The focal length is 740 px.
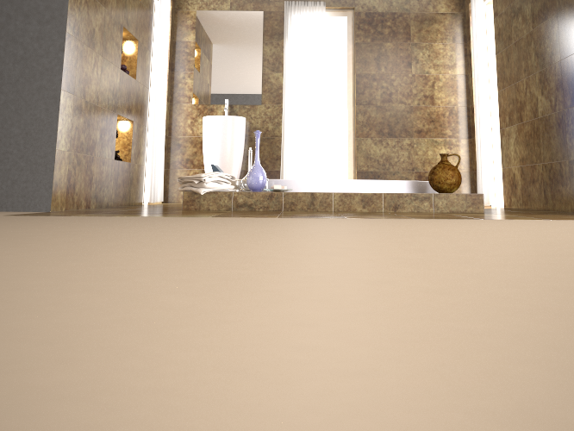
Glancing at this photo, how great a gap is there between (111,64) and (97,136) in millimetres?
614

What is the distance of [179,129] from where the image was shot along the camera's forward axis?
8310mm

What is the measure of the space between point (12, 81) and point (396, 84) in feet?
15.7

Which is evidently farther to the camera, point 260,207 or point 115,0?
point 115,0

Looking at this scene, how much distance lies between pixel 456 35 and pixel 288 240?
22.4ft

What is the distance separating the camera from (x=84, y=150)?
5.11 m

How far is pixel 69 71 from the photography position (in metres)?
4.61

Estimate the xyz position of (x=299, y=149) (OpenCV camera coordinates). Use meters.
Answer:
(0.13, -0.70, 8.24)

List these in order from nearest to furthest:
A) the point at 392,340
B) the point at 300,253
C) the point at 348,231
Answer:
the point at 392,340 → the point at 300,253 → the point at 348,231

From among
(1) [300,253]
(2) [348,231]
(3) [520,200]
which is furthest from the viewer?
(3) [520,200]

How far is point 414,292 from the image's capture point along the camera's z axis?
99 centimetres

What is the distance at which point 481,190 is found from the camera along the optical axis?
770 centimetres

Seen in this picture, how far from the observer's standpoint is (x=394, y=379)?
538 mm

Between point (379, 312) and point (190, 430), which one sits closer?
point (190, 430)

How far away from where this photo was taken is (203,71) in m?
8.28

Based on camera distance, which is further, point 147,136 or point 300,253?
point 147,136

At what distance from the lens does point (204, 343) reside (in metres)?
0.66

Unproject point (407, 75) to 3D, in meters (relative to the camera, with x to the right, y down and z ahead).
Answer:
(1.35, -1.53, 8.25)

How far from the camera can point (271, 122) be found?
27.2 feet

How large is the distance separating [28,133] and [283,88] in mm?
4127

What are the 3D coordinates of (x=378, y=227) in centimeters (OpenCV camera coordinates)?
(33, 4, 278)

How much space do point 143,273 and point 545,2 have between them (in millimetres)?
5145
